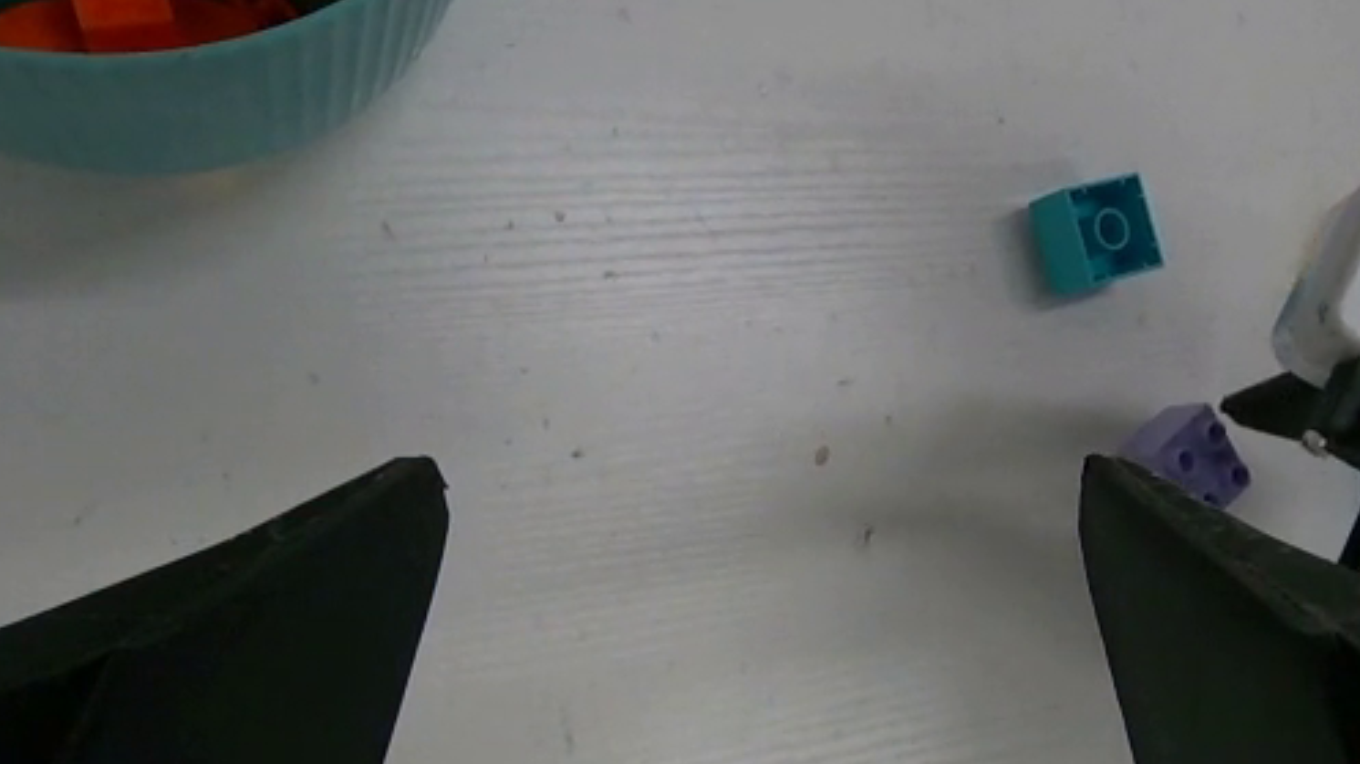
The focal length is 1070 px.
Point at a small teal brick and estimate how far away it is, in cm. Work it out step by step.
Location: (1095, 231)
Edges: (1041, 250), (1152, 221)
Apparent size = √((1152 − 1041)² + (250 − 221)²) = 115 px
Real size ≈ 3.8 cm
Depth = focal length × real size ÷ apparent size = 1070 × 3.8 ÷ 115 = 35.4 cm
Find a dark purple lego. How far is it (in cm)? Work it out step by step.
Location: (1180, 444)
Edges: (1149, 422), (1250, 478)
Apparent size = √((1250 − 1149)² + (478 − 422)²) = 115 px
Real size ≈ 3.8 cm
Depth = focal length × real size ÷ apparent size = 1070 × 3.8 ÷ 115 = 35.4 cm
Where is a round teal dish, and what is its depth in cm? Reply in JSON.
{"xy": [225, 102], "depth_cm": 18.9}
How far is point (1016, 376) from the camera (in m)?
0.340
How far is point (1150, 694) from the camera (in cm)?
12.1
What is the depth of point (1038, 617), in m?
0.333
